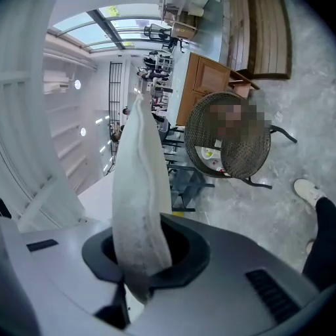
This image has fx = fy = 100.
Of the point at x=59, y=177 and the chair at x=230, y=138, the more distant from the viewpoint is the point at x=59, y=177.
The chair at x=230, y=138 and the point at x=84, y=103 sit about 7.7 m from each other.
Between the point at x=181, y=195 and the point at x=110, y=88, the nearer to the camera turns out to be the point at x=181, y=195.
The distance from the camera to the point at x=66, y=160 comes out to 4.0 m.
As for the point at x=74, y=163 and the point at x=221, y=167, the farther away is the point at x=74, y=163.
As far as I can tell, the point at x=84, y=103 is 4.2 m from the camera.
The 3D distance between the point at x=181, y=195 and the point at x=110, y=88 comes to 7.3 m.
